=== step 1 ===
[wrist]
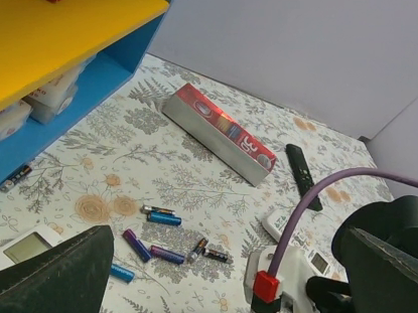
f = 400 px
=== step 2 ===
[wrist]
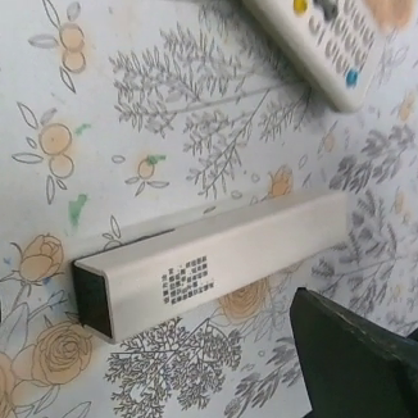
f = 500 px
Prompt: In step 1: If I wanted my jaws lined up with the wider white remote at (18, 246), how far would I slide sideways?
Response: left 19.3cm

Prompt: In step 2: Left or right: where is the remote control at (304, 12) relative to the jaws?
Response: right

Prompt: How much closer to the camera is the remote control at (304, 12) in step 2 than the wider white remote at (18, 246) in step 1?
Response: 13.6cm

